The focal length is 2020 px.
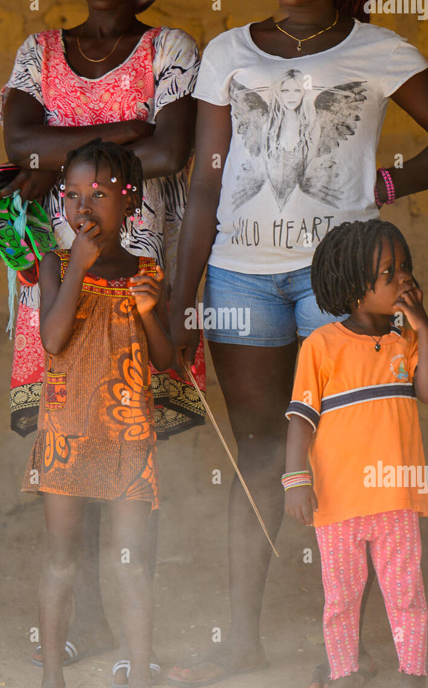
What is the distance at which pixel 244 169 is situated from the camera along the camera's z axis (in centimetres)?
534

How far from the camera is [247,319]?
536cm

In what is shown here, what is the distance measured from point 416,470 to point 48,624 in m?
0.98

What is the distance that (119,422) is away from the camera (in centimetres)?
502

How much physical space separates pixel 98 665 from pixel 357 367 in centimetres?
135

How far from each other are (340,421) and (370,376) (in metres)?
0.13

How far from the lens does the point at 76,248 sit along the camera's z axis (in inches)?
192

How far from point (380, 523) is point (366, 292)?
571 millimetres

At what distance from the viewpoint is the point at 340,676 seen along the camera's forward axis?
4.95 metres

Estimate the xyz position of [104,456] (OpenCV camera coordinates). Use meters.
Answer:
(-0.27, 0.28, 4.98)

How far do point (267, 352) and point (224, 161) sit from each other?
1.79ft

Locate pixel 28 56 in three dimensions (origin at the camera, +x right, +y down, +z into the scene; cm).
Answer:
(-53, -83, 580)

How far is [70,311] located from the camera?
16.0 ft

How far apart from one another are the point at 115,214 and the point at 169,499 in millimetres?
3906

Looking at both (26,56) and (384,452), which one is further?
(26,56)

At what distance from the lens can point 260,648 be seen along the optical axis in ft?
18.5

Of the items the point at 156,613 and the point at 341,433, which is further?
the point at 156,613

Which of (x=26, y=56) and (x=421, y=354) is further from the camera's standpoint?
(x=26, y=56)

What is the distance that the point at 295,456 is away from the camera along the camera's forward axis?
491cm

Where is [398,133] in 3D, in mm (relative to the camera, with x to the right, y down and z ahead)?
(781, -891, 8532)

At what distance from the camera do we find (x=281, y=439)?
557cm
